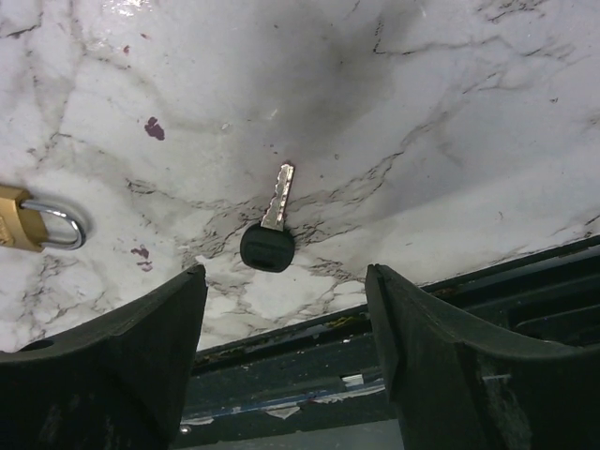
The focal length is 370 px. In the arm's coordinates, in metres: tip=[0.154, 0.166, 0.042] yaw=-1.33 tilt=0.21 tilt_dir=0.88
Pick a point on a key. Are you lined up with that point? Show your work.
Key: at (267, 247)
Going straight down, the gripper lands at: (299, 224)
Error right in the image ≈ -0.015 m
Error up in the image ≈ -0.012 m
Image right, in the arm's axes = (cos(yaw), sin(yaw)) = (cos(-1.33), sin(-1.33)) = (0.238, -0.971)
Image up, in the arm's axes = (-sin(yaw), cos(yaw)) = (0.971, 0.238)
Move = error right × image right + error up × image up = -0.015 × (0.238, -0.971) + (-0.012) × (0.971, 0.238) = (-0.015, 0.012) m
New position = tip + move = (0.154, 0.166) + (-0.015, 0.012) = (0.139, 0.178) m
Length of the move = √((-0.015)² + 0.012²) = 0.019 m
Lined up (within 0.02 m)? 0.019 < 0.02, so yes
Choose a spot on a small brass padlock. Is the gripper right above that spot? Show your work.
Small brass padlock: at (23, 232)
Going straight down, the gripper lands at: (299, 224)
Error right in the image ≈ -0.134 m
Error up in the image ≈ -0.003 m
Image right, in the arm's axes = (cos(yaw), sin(yaw)) = (cos(-1.33), sin(-1.33)) = (0.238, -0.971)
Image up, in the arm's axes = (-sin(yaw), cos(yaw)) = (0.971, 0.238)
Move = error right × image right + error up × image up = -0.134 × (0.238, -0.971) + (-0.003) × (0.971, 0.238) = (-0.035, 0.129) m
New position = tip + move = (0.154, 0.166) + (-0.035, 0.129) = (0.119, 0.295) m
Length of the move = √((-0.035)² + 0.129²) = 0.134 m
Lined up (within 0.02 m)? 0.134 ≥ 0.02, so no
